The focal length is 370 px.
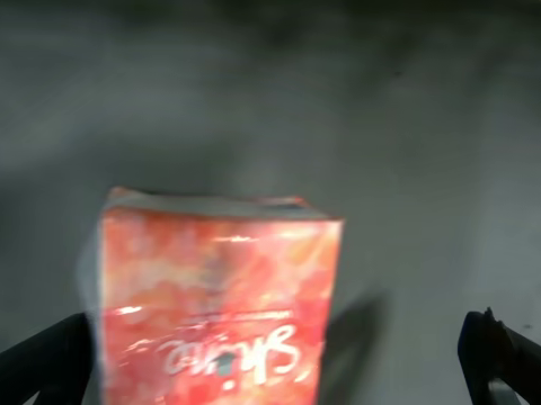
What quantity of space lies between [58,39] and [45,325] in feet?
0.240

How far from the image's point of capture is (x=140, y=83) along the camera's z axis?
0.094 metres

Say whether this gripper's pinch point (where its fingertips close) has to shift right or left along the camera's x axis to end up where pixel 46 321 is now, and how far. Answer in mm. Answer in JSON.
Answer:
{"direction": "left", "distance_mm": 61}

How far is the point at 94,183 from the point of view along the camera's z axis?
3.76 inches

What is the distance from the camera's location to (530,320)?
0.156 metres

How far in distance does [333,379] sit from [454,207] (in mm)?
77

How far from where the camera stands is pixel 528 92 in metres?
0.132

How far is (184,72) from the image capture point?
0.316ft

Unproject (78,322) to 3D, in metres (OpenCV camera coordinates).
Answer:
(-0.047, 0.030, 0.090)

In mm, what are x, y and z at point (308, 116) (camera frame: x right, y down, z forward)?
(11, -26, 109)

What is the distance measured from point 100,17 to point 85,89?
0.057 ft

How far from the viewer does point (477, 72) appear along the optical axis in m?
0.123

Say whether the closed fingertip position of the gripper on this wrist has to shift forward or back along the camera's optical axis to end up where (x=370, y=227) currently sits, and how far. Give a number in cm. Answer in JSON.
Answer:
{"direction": "forward", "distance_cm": 2.8}

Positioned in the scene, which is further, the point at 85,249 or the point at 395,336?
the point at 395,336

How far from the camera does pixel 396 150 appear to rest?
12.1 cm

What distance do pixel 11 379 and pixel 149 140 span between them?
0.196 feet

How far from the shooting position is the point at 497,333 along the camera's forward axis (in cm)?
7.8

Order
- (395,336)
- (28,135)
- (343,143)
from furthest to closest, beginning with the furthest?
1. (395,336)
2. (343,143)
3. (28,135)

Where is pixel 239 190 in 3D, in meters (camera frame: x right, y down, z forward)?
(-0.009, -0.003, 0.107)

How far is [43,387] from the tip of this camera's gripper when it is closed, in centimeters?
5.3

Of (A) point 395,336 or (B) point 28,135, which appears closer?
(B) point 28,135

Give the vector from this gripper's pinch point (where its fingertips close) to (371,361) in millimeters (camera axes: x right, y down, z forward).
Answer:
(36, 25, 38)

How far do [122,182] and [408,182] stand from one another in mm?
91

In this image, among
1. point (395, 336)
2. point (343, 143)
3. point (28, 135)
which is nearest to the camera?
point (28, 135)

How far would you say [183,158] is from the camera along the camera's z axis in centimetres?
10.1

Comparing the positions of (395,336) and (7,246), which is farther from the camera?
(395,336)

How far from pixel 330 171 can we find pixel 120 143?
62 mm
